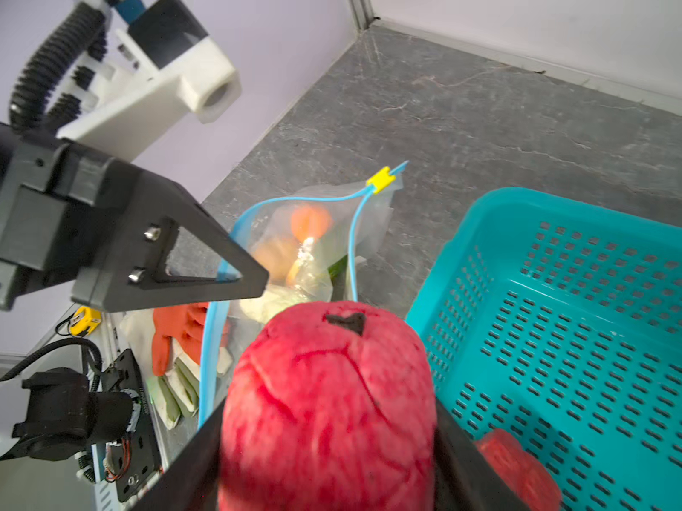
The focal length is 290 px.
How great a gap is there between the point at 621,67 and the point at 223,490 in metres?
0.54

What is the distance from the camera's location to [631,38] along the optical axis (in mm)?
334

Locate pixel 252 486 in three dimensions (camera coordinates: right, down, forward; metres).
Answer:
(-0.019, 0.047, 0.063)

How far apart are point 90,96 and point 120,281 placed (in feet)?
0.30

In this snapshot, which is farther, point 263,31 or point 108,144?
point 263,31

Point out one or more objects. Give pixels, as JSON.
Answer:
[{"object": "yellow slider", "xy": [379, 180]}]

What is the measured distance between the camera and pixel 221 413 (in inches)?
3.20

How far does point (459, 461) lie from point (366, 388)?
2.9cm

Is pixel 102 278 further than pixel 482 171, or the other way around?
pixel 482 171

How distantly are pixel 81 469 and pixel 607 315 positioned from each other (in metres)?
0.70

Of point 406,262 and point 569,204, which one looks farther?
point 406,262

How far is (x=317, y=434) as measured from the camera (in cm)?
6.4

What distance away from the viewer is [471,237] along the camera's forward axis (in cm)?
24.5

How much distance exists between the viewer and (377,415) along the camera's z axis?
67 millimetres

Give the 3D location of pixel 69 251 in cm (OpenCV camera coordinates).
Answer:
(-11.7, -0.2, 11.8)

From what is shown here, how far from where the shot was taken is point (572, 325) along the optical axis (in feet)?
0.94

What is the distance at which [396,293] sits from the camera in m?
0.36

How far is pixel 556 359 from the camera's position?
280 mm
